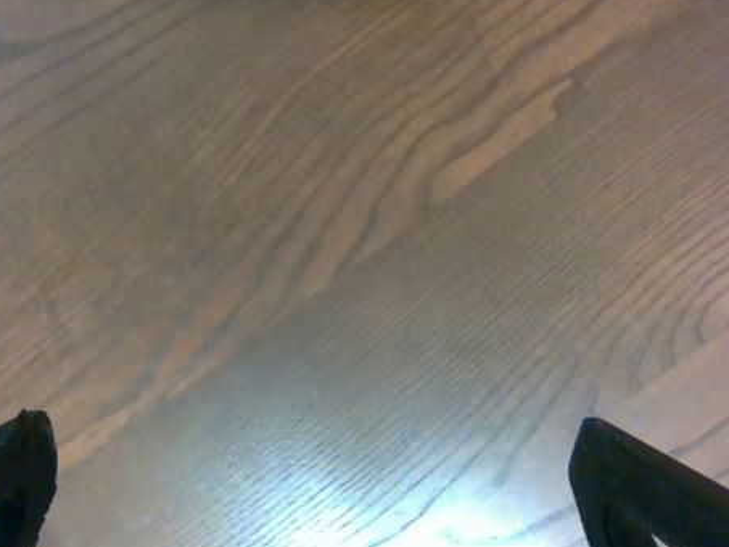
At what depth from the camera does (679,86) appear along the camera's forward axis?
36.6cm

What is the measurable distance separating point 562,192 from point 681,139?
0.09 metres

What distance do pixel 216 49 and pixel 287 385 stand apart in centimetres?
23.3

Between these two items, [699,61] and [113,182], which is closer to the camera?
[113,182]

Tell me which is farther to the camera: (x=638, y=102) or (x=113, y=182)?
(x=638, y=102)

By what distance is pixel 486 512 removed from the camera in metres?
0.37

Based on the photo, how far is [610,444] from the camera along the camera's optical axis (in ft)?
0.29

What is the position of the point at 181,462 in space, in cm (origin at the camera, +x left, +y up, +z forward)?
(12.7, -13.1, 35.2)

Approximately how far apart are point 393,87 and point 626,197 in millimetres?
173

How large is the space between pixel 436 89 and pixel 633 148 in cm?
13.7

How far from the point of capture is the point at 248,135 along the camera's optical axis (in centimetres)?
34.6

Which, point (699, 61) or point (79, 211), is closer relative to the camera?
point (79, 211)

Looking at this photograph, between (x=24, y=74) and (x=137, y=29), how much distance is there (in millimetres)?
84

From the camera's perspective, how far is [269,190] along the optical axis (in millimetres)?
348

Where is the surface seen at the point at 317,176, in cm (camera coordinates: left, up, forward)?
(3.2, 6.6, 35.0)

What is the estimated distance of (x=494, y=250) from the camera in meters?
0.36

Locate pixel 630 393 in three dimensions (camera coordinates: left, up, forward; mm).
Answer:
(-179, -81, 373)

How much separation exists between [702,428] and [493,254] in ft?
0.61

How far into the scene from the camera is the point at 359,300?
0.36 m

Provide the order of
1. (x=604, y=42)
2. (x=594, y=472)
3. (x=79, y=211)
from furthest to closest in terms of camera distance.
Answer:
(x=604, y=42) → (x=79, y=211) → (x=594, y=472)

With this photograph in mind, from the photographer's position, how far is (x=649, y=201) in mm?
368

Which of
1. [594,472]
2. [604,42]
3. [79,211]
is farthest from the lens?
[604,42]

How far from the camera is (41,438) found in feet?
0.28
